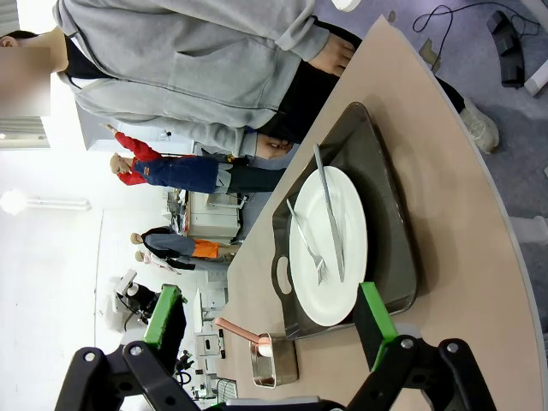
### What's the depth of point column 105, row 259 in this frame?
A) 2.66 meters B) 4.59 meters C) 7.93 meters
B

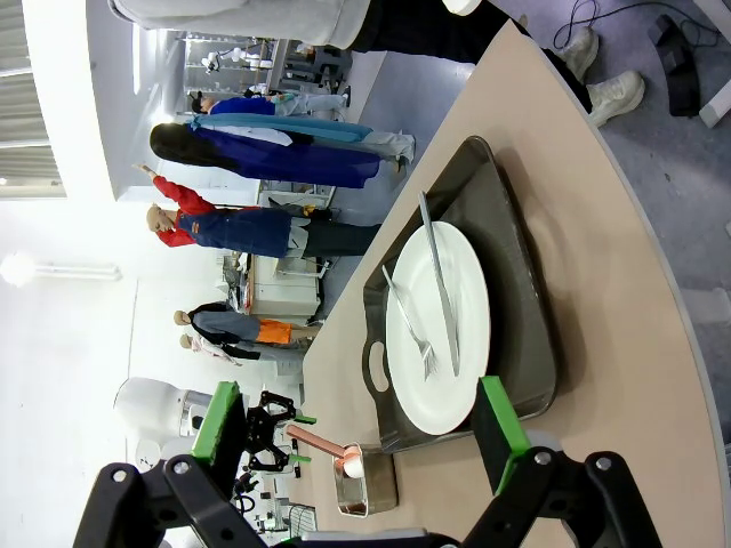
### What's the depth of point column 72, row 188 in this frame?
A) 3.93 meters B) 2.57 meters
A

